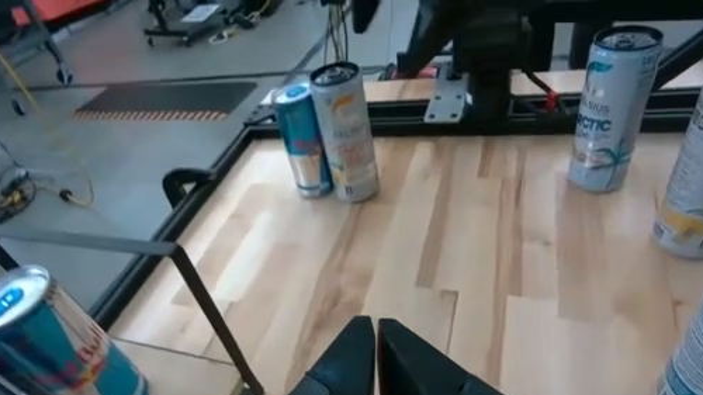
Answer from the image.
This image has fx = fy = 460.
how long the silver canned beverage at 624,54 is in centimeters? Round it. Say it as you would aloud.
Answer:
Sixteen centimetres
I need the width of the silver can at 336,79. I need it in centimeters. Round it. Say it as you would aloud.
Answer:
Six centimetres
I need the length of the silver can at 336,79. I need it in centimeters. Round it. Say it as you would aloud.
Answer:
Sixteen centimetres
